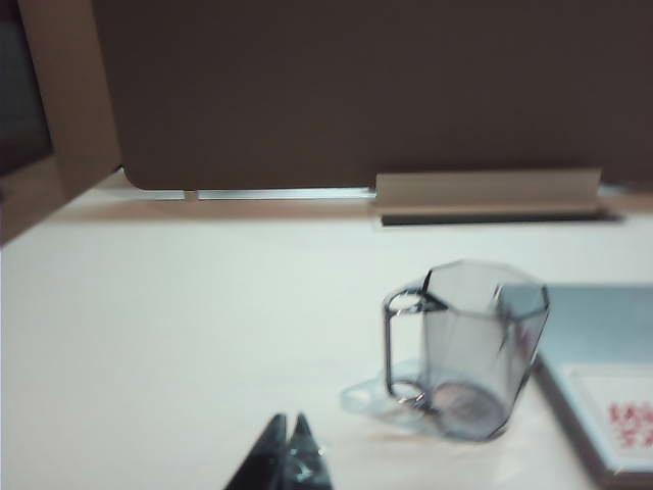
| lens-to-point at <62, 111> distance | 2912 millimeters |
| d(the point at <341, 99>, the point at <62, 111>) | 2845 millimeters |
| straight-line distance the point at <149, 162> to the point at <464, 276> | 620 millimeters |
| distance the point at <158, 163> to the point at <233, 235> | 227 millimeters |
| camera-to-point at <149, 162> distance | 780 millimeters |
| camera depth of the point at <240, 462> | 304 millimeters |
| sensor-to-point at <158, 163> distance | 780 millimeters |
| more remote of the point at <233, 235> and the point at <464, 276> | The point at <233, 235> |
